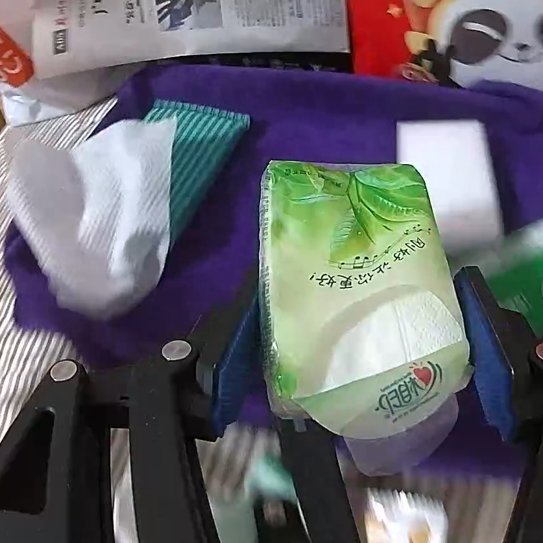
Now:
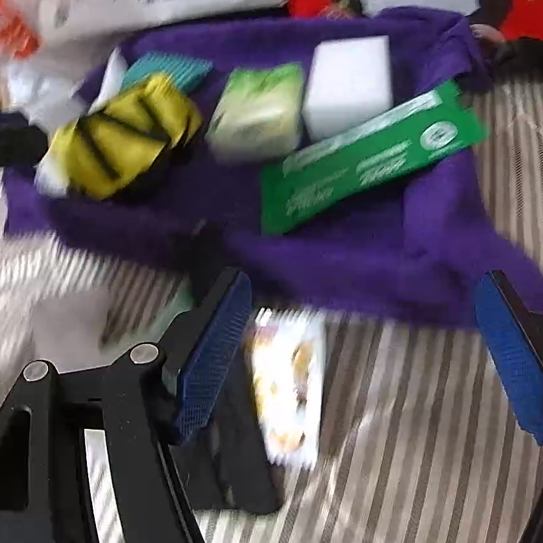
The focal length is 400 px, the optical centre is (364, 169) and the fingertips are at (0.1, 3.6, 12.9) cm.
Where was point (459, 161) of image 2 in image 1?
out of view
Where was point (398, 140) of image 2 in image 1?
[515, 292]
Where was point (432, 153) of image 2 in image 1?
out of view
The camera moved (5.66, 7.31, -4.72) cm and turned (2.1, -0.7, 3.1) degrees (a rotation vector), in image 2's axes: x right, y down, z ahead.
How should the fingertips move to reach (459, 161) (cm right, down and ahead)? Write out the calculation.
In image 1: out of view, so can't triangulate
Depth by eye ≈ 18.8 cm
Right of the camera = (x - centre x) × depth / focal length = (459 - 364) × 18.8 / 400 = 4.5 cm
Down from the camera = (y - centre y) × depth / focal length = (161 - 169) × 18.8 / 400 = -0.4 cm
Offset = (right, down, depth) - fingertips = (4.5, -0.4, 18.8) - (0.1, 3.6, 12.9) = (4.4, -4.0, 5.9) cm
Between the fingers? no
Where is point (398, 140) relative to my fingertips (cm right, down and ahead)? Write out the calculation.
In image 1: (515, 292)
Lens distortion: large, but it has little effect on this depth
Corrected for the turn = (515, 292) rotated by (-2.1, 0.7, -3.1) degrees = (529, 300)
Shift in y = 300 - 140 = 160 px
Pixels from centre = 300 - 169 = 131 px
Depth = (focal length × move down - pixels from centre × move ahead) / shift = (400 × 7.31 - 131 × (-4.72)) / 160 = (2924 - (-618.32)) / 160 = 3542.32 / 160 = 22.1 cm
Right of the camera = (x - centre x) × depth / focal length = (398 - 364) × 22.1 / 400 = 1.9 cm
Down from the camera = (y - centre y) × depth / focal length = (140 - 169) × 22.1 / 400 = -1.6 cm
Offset = (right, down, depth) - fingertips = (1.9, -1.6, 22.1) - (0.1, 3.6, 12.9) = (1.8, -5.2, 9.2) cm
Between the fingers? no
